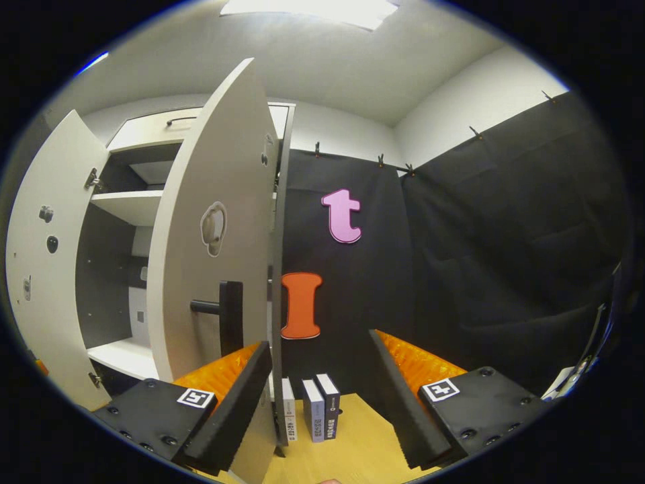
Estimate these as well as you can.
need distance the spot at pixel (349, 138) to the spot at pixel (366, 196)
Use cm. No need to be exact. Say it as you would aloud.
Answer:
one hundred eleven centimetres
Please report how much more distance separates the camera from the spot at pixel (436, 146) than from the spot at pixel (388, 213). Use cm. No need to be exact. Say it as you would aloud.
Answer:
forty-three centimetres
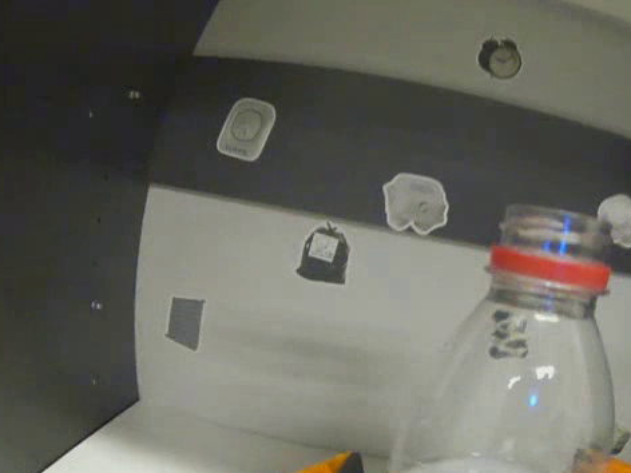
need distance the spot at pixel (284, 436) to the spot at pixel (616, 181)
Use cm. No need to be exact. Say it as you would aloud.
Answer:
thirty-seven centimetres
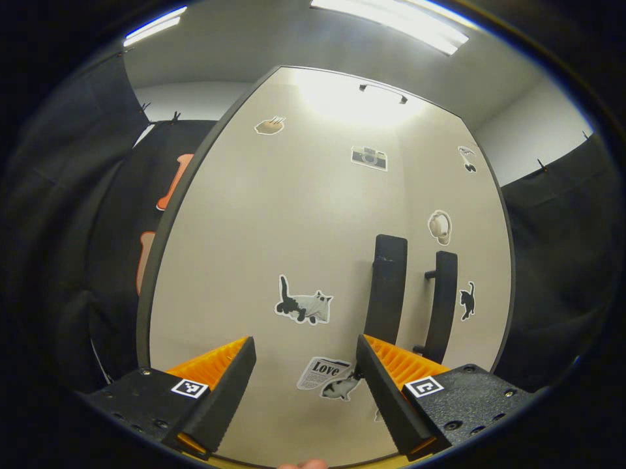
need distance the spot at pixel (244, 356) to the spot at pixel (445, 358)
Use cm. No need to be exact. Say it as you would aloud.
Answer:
twenty-three centimetres
